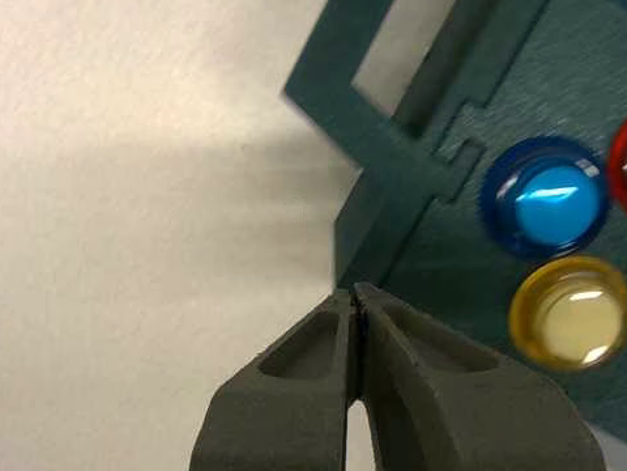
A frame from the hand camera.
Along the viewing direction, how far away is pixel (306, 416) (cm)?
The camera is 7.7 cm from pixel (306, 416).

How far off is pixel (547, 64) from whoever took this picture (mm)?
Pixel (547, 64) sits about 140 mm away.

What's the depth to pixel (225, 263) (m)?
Looks like 0.248 m.

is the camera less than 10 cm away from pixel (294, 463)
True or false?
true

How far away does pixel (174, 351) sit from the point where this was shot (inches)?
It's about 10.3 in away.

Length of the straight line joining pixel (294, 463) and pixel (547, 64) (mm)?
It comes to 117 mm.

